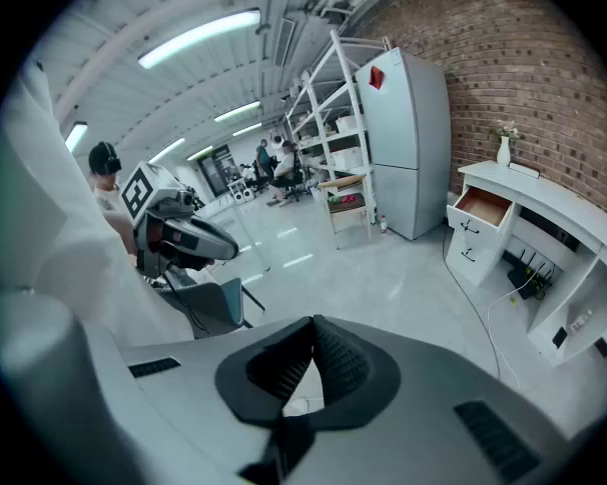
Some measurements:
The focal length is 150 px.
(1) Depth reading at the point at (410,322)? Use m.
Solution: Close to 0.85 m.
(2) Depth reading at the point at (193,139)? Use m.
Solution: Close to 4.53 m.
(3) Depth reading at the point at (338,236)? Use m.
Solution: Close to 1.93 m.
(4) Depth reading at the point at (393,219)? Use m.
Solution: Close to 1.55 m.
(5) Depth reading at the point at (398,264)? Use m.
Solution: Close to 1.28 m.
